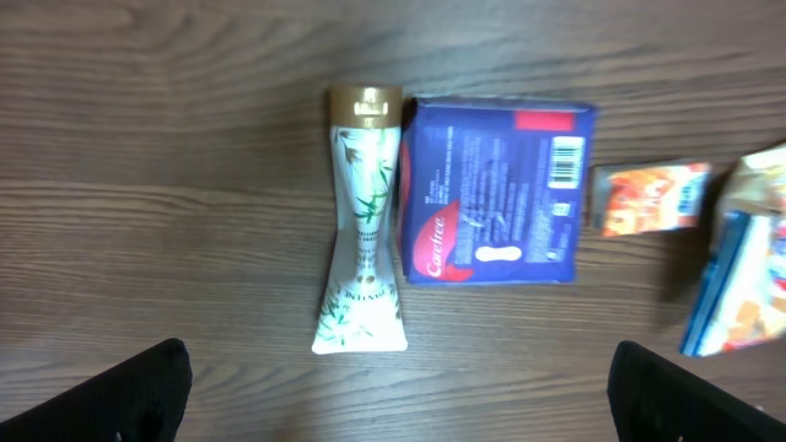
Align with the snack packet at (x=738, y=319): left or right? right
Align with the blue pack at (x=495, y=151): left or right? right
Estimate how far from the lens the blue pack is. 247 mm
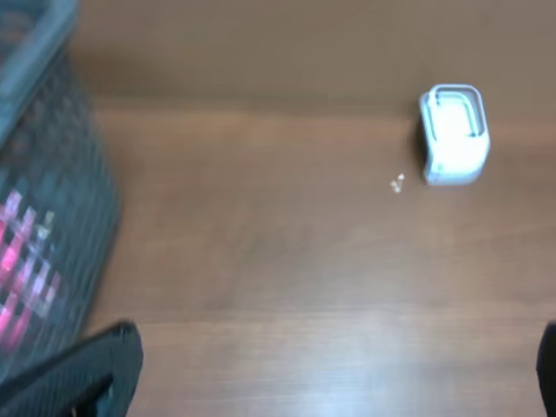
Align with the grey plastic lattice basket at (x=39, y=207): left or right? left
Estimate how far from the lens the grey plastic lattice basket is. 301 mm
